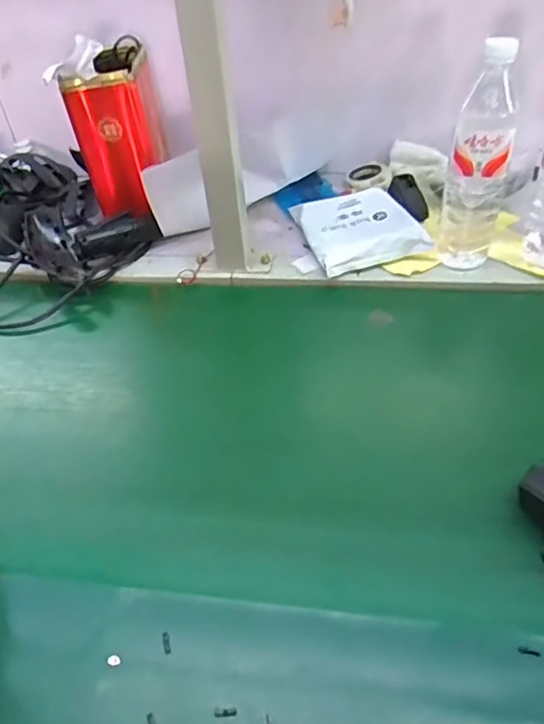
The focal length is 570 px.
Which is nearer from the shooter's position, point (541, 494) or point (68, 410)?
point (541, 494)

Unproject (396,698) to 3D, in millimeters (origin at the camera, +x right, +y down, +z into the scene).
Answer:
(77, 209, 344)

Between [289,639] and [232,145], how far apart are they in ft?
1.589

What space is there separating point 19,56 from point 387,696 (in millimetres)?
949

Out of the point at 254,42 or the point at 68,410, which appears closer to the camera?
the point at 68,410

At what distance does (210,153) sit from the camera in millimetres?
618

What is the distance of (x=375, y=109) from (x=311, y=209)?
0.190 m

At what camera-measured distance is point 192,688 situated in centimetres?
35.5

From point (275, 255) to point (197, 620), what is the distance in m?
0.465

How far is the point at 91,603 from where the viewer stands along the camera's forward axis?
405mm

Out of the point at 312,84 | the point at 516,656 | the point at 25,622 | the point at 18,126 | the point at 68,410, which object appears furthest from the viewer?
the point at 18,126

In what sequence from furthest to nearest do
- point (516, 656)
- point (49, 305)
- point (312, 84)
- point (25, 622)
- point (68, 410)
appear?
point (312, 84), point (49, 305), point (68, 410), point (25, 622), point (516, 656)

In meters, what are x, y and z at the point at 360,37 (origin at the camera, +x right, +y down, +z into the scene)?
(0.115, -0.423, 0.778)

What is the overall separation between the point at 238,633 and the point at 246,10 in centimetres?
72.5

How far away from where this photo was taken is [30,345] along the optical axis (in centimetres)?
65.3

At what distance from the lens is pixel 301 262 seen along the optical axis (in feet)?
2.316

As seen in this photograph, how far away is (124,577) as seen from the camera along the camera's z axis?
42.6 centimetres

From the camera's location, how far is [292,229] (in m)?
0.779

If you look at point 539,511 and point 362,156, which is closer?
point 539,511

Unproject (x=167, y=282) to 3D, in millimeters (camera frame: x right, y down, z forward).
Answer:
(-130, -98, 712)

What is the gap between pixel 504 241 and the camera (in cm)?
68.9

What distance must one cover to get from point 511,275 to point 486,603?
0.391 meters

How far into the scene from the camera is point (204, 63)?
1.828 ft
